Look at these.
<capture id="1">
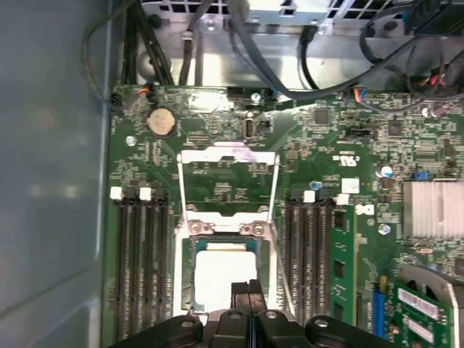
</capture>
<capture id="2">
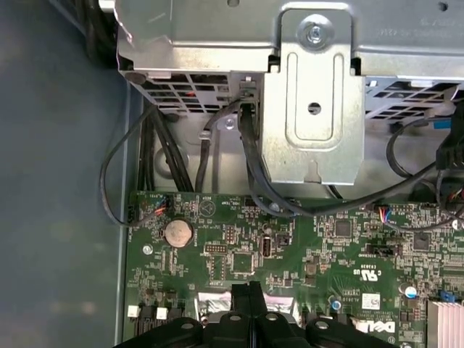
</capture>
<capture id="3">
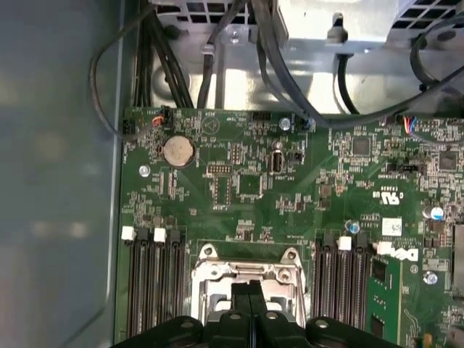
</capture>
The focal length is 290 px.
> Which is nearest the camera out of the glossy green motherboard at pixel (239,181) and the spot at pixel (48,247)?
the spot at pixel (48,247)
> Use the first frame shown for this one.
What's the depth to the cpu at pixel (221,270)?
8.1 inches
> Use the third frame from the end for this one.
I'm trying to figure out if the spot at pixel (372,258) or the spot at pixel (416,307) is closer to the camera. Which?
the spot at pixel (416,307)
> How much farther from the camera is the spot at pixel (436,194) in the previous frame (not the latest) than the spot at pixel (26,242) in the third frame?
3.8 inches
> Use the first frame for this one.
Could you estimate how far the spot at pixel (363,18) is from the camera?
9.2 inches
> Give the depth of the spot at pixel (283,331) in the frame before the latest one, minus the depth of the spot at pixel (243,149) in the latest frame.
-4.0 inches
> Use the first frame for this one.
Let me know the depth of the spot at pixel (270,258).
8.4 inches
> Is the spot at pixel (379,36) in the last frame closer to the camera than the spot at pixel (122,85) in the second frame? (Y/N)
Y
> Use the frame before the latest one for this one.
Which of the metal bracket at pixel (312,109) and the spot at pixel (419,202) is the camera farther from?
the spot at pixel (419,202)
